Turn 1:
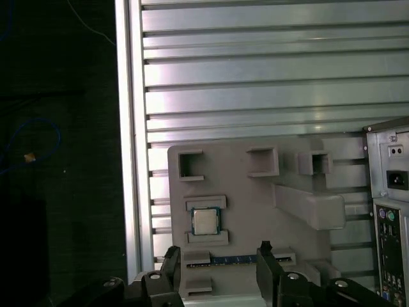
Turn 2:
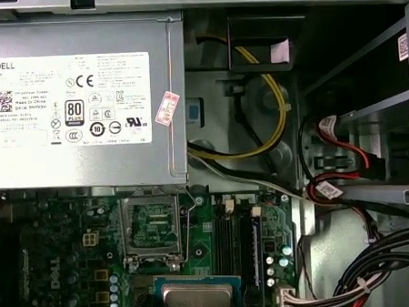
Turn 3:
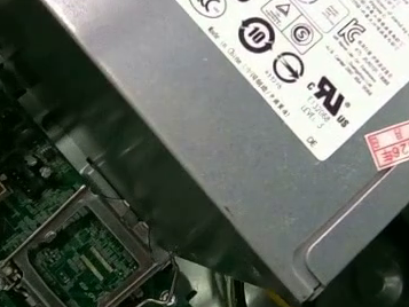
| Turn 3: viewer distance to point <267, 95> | 8.5 cm |
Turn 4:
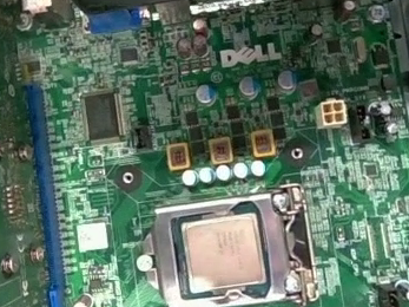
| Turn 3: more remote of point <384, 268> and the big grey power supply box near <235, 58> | point <384, 268> |
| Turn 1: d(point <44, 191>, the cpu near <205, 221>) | 115.7 cm |
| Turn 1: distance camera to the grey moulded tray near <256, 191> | 35.3 cm |
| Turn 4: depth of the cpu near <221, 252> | 20.0 cm |
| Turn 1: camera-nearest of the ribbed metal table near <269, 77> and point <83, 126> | the ribbed metal table near <269, 77> |
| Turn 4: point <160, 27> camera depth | 21.3 cm |
